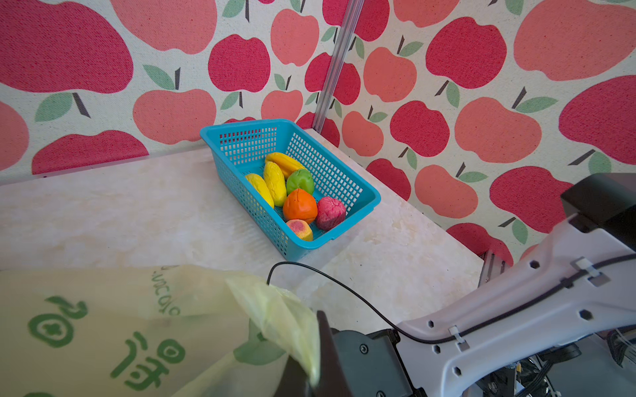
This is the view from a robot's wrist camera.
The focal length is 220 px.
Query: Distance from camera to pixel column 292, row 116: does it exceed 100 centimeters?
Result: no
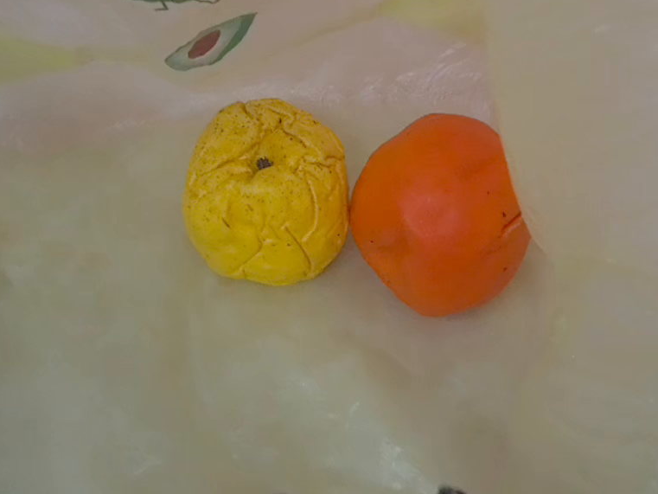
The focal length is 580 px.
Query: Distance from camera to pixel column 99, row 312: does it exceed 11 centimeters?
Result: yes
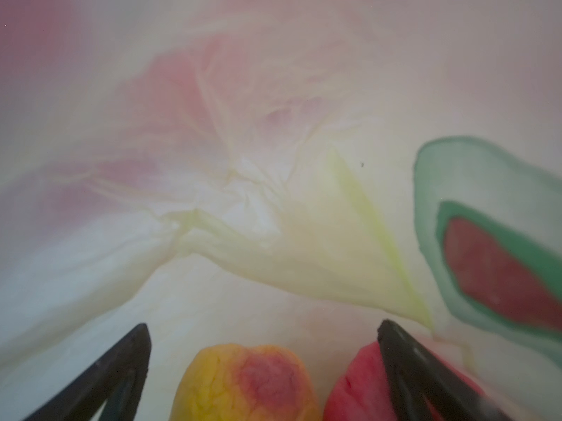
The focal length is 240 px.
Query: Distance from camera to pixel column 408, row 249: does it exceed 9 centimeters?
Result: yes
